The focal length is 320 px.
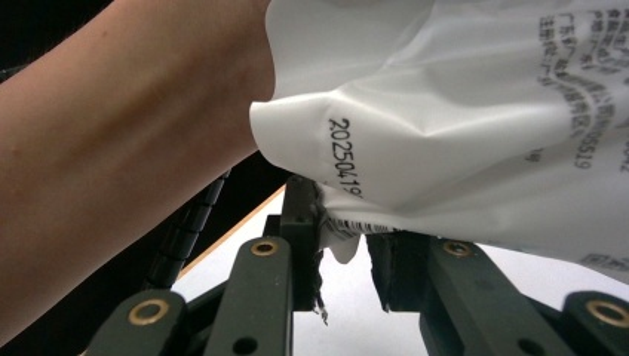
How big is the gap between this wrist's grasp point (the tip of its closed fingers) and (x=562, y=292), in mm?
186

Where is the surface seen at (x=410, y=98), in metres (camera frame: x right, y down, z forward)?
(0.019, -0.016, 0.065)

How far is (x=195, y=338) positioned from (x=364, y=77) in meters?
0.062

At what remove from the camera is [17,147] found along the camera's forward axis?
9.8cm

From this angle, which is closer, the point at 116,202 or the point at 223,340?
the point at 223,340

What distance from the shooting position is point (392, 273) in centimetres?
8.1

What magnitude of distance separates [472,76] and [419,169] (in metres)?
0.021

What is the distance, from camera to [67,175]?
10.3 cm

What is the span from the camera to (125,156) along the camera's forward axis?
10.8cm

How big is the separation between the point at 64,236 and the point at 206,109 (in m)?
0.064

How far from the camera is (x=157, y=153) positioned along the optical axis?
112 millimetres

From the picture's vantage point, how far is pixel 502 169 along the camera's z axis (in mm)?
68

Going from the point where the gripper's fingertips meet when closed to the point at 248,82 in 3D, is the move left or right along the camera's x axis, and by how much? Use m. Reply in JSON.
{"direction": "left", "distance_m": 0.031}

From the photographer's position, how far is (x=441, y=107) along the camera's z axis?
64 millimetres

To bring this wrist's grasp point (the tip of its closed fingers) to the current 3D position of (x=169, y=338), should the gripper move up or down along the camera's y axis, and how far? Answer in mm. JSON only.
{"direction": "down", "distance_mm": 20}

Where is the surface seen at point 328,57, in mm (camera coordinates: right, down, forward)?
(3, -27, 73)

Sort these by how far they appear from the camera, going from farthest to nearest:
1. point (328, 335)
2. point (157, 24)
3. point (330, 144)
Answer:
point (328, 335)
point (157, 24)
point (330, 144)

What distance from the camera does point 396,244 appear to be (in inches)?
3.10

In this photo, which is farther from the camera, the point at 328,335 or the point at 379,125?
the point at 328,335

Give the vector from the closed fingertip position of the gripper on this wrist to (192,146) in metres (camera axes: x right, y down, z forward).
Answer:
(-0.052, -0.018, 0.003)

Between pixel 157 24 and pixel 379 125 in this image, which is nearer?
pixel 379 125

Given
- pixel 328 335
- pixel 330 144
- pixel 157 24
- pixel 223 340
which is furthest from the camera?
pixel 328 335

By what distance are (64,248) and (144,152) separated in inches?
1.69

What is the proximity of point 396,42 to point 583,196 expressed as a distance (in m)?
0.050

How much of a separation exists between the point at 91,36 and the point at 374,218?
10.6 cm

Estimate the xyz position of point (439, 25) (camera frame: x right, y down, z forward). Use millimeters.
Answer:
(26, -31, 66)

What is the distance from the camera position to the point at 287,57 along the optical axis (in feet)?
0.245
